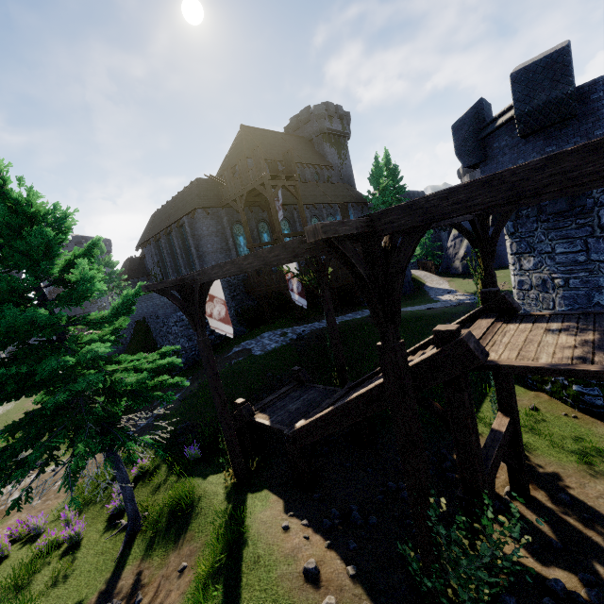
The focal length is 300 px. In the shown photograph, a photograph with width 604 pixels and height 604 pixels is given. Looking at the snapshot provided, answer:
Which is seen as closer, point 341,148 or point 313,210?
point 313,210

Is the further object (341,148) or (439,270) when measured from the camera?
(439,270)

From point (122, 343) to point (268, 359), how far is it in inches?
955

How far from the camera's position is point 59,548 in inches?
363

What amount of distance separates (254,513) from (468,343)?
6958 millimetres

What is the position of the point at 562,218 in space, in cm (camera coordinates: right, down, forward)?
(852, -274, 989)

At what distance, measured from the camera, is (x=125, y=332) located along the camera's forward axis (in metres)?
33.2

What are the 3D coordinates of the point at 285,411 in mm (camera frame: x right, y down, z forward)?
(-590, 3928, 10789)

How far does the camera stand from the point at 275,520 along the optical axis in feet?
24.8

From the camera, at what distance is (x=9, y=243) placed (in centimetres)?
707

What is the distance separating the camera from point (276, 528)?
23.9 ft

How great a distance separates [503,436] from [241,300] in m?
22.3

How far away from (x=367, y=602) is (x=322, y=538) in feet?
5.29

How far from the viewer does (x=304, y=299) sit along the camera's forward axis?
12.7m

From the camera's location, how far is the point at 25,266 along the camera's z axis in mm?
7008

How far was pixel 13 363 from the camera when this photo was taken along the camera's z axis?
22.3 ft

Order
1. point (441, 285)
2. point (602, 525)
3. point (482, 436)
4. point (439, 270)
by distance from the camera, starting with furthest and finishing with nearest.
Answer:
point (439, 270) → point (441, 285) → point (482, 436) → point (602, 525)

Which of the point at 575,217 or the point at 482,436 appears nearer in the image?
the point at 575,217

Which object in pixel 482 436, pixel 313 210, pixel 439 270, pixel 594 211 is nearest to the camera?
pixel 594 211

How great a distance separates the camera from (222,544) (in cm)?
723

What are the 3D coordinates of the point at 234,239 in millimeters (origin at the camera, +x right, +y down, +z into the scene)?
(-6218, -5783, 27828)

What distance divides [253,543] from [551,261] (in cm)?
1260

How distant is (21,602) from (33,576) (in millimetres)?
1170
